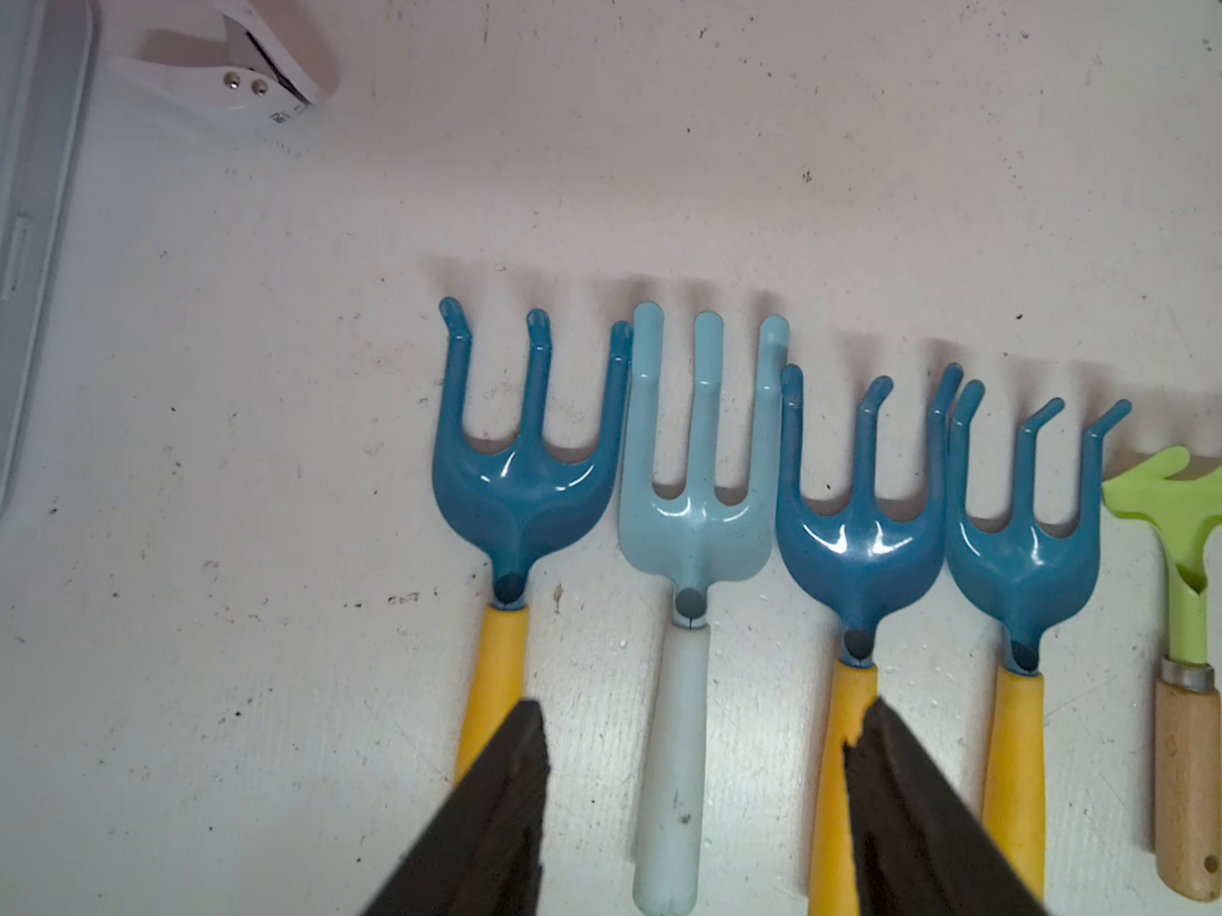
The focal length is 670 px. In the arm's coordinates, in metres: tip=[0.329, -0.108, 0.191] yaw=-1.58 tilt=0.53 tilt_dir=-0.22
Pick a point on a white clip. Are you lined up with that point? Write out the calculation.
White clip: pixel (260, 87)
Going straight down, the gripper lands at: (643, 525)
Gap right in the picture: about -0.138 m
Gap up in the picture: about 0.153 m
Picture right, in the arm's axes = (cos(yaw), sin(yaw)) = (cos(-1.58), sin(-1.58)) = (-0.009, -1.000)
Picture up, in the arm's axes = (-sin(yaw), cos(yaw)) = (1.000, -0.009)
Move = gap right * picture right + gap up * picture up = -0.138 * (-0.009, -1.000) + 0.153 * (1.000, -0.009) = (0.154, 0.137) m
Goal = tip + move = (0.329, -0.108) + (0.154, 0.137) = (0.483, 0.029) m
Distance to move = sqrt(0.154^2 + 0.137^2) = 0.206 m
Lined up (within 0.02 m)? 0.206 >= 0.02, so no
